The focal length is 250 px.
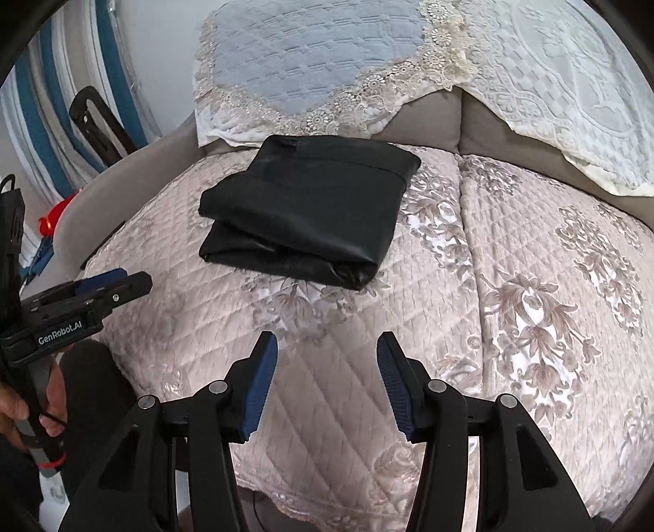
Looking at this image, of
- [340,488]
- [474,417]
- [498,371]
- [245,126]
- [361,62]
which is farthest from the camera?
[245,126]

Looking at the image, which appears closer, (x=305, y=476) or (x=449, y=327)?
(x=305, y=476)

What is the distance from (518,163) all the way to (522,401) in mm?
457

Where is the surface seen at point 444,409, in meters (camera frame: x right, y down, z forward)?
(0.036, 0.041, 0.064)

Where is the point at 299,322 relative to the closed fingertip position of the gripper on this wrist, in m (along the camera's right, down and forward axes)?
(-0.023, 0.002, 0.074)

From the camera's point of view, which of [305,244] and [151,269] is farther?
[151,269]

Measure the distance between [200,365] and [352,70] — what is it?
51.9 centimetres

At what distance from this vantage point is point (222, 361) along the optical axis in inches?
7.36

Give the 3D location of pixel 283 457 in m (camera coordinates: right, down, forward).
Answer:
(-0.029, 0.124, 0.138)

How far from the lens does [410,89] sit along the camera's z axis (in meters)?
0.349

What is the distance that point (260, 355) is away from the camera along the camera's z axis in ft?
0.322

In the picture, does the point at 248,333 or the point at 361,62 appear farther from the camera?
the point at 361,62

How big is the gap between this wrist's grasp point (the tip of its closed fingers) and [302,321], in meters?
0.077

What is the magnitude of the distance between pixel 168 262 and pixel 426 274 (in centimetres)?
29.3

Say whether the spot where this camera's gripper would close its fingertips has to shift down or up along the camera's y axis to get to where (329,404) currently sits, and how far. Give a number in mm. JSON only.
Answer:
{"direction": "down", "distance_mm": 53}

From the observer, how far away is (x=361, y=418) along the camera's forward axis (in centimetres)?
15.0

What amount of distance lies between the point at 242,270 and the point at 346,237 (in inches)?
4.31

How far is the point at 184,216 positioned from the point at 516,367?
455mm

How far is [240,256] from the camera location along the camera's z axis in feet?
0.770

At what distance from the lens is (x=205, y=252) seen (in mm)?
244

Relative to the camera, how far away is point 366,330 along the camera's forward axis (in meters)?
0.195

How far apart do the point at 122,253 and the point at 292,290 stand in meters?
0.330

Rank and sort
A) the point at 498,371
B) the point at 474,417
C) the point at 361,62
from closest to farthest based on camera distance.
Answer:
the point at 474,417 → the point at 498,371 → the point at 361,62

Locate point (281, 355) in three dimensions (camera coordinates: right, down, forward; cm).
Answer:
(-3.5, 6.2, 18.7)

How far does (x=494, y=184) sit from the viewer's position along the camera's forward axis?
327mm

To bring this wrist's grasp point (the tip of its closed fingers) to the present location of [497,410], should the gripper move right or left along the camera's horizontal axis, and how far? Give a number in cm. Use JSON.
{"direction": "right", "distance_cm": 5.6}

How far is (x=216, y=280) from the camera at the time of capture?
0.763ft
